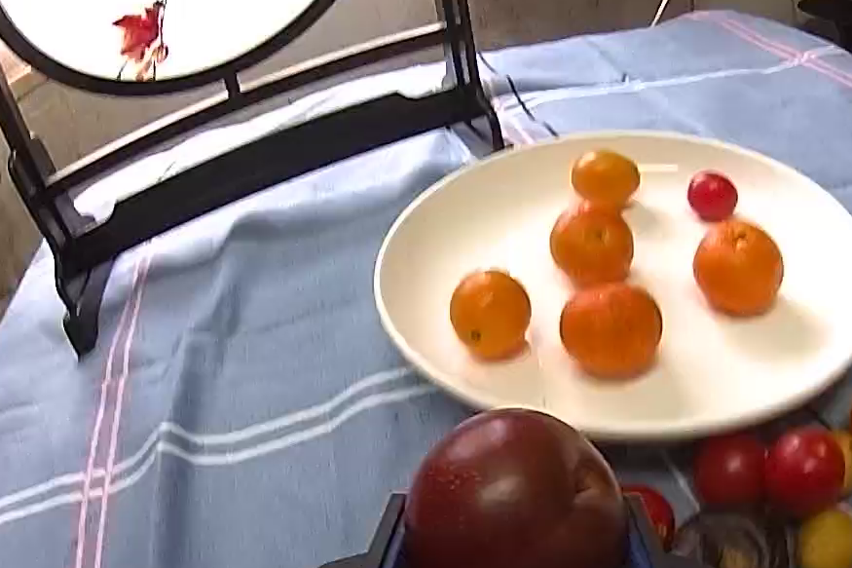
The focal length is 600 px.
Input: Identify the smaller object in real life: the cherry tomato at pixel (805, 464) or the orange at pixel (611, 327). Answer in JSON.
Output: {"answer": "cherry tomato"}
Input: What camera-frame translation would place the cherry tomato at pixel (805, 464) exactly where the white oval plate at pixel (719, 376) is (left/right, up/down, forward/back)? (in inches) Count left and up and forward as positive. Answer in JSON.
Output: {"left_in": 0.3, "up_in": 1.1, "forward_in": 2.9}
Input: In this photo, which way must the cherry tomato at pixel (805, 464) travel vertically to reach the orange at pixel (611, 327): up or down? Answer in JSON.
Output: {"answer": "up"}
